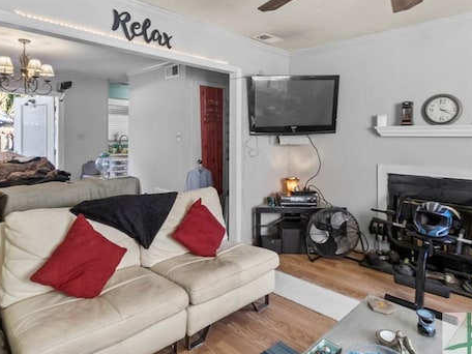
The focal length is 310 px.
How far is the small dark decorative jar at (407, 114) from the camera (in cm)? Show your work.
Endpoints: (407, 101), (406, 125)
Real size ≈ 25.7 cm
Size in the image = √((407 - 406)² + (125 - 101)²) = 24 px
Depth = focal length · real size / size in the image = 310 · 25.7 / 24 = 332.0 cm
